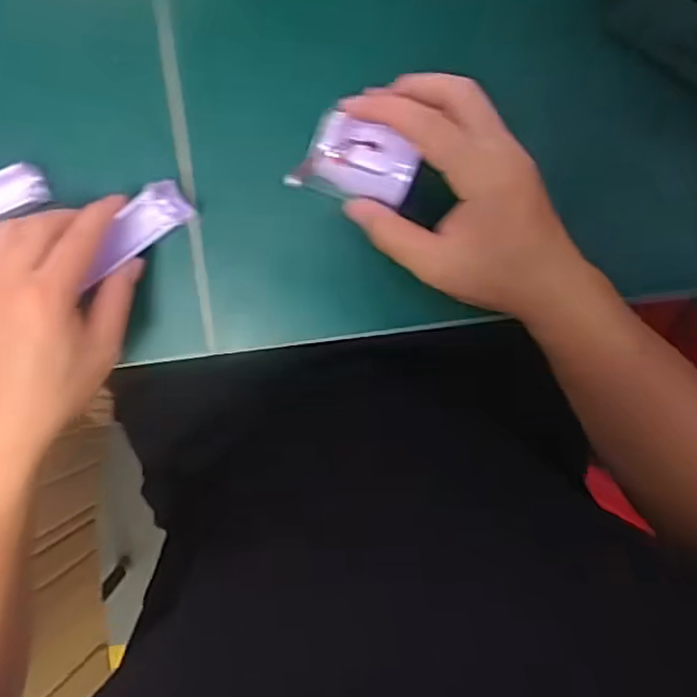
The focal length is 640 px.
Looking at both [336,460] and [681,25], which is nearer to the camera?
[681,25]

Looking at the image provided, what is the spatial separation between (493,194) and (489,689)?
35.9 centimetres

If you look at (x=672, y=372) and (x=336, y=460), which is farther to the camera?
(x=336, y=460)

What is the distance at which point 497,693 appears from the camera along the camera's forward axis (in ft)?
1.61

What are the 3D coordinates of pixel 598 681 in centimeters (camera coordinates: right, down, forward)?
(15.3, 20.6, 43.8)

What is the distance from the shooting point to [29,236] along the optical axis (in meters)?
0.34

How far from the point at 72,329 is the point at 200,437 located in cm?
30.1

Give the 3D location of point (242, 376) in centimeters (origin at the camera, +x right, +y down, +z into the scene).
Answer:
(-10.5, 2.7, 62.1)

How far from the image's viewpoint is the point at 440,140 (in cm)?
34.0

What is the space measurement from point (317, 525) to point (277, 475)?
5.9cm

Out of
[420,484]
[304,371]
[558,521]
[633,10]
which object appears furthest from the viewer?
[304,371]

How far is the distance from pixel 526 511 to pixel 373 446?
0.15m

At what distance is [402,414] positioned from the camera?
0.56 m

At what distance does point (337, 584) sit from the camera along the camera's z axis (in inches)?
22.69

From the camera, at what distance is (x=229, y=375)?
0.62 m

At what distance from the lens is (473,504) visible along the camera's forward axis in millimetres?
506

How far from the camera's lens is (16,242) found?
34.3 cm

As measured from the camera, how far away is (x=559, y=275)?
350 millimetres

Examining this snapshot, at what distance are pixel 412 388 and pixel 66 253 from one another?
0.31 metres

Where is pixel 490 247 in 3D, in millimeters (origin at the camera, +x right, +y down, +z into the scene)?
(74, -54, 344)

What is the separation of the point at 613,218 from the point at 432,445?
221 millimetres

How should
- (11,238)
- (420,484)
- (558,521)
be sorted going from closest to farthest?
(11,238)
(558,521)
(420,484)

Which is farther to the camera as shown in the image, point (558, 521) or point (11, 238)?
point (558, 521)
